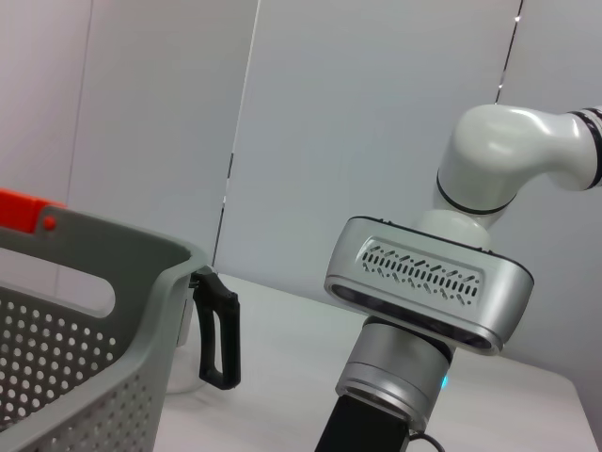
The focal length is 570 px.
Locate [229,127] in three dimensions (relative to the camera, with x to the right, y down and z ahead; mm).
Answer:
(-104, -164, 922)

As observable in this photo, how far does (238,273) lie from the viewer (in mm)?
979

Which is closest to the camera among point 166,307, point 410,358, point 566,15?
point 166,307

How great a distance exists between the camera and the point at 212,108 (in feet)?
2.798

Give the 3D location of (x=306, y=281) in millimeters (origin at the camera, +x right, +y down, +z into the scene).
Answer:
(19, 86, 950)

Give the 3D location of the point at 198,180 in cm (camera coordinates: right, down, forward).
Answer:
(-14.4, -7.4, 86.6)

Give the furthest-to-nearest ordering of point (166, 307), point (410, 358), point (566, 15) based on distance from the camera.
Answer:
point (566, 15) > point (410, 358) > point (166, 307)

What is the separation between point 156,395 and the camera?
0.311 m

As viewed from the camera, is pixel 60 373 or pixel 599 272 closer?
pixel 60 373

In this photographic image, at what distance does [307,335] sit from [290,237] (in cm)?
21.7

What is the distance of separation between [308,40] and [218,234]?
1.137ft

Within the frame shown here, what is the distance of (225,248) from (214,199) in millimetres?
94

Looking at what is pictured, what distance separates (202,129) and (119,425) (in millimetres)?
615

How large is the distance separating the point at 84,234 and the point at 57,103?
0.254m

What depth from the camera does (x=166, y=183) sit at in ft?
2.578

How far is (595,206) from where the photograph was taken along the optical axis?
826 mm

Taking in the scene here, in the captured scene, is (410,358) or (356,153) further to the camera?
(356,153)

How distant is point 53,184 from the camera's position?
585mm

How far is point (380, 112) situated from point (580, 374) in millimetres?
493

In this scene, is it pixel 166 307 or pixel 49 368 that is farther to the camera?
pixel 49 368

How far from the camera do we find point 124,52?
2.089 feet

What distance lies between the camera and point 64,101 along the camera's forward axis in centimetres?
57.1

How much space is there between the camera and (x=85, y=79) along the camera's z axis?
0.591 meters
